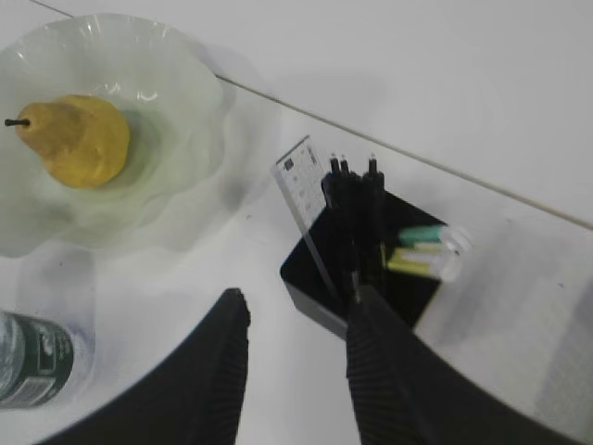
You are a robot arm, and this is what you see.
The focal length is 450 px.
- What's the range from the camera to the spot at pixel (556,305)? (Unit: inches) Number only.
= 12.6
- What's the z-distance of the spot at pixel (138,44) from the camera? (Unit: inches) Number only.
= 15.4
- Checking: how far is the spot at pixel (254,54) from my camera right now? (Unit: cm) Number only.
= 42.9
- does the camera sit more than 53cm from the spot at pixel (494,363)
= no
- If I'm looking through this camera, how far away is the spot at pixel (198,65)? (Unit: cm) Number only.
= 36.5
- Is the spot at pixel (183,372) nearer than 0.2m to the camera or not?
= yes
